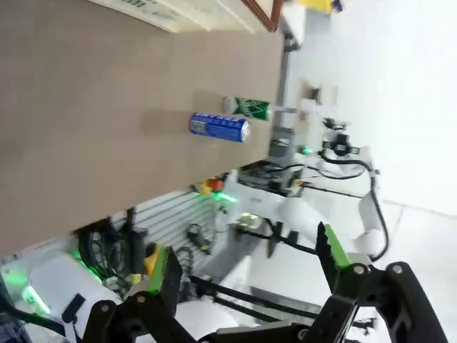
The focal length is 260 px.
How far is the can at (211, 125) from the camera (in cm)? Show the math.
Physical span ≈ 13.6 cm
Edges: (190, 123), (249, 131)
Apparent span = √((249 − 190)² + (131 − 123)²) = 60 px
Distance from the camera = focal length × physical span / apparent span = 260 × 13.6 / 60 = 58.9 cm
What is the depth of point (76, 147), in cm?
32.4
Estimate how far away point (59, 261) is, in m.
0.417
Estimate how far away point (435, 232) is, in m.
3.332
